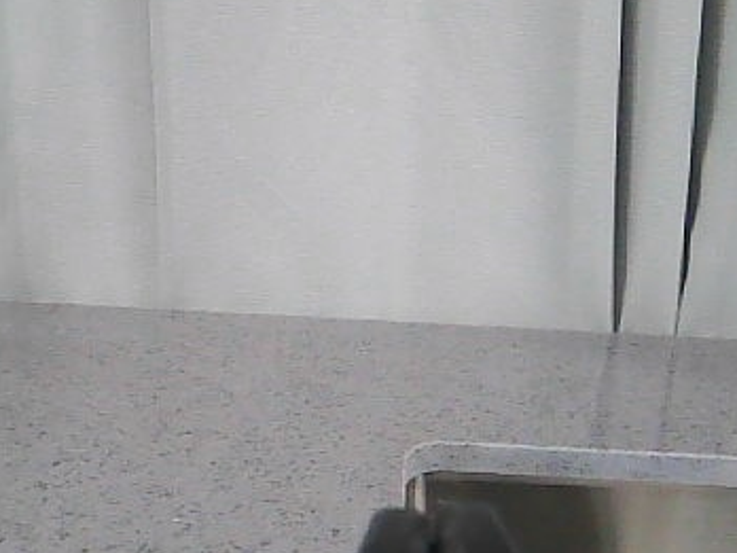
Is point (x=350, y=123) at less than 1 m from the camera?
yep
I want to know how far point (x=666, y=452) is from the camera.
Around 0.477 m.
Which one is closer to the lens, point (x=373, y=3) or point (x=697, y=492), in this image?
Point (x=697, y=492) is closest.
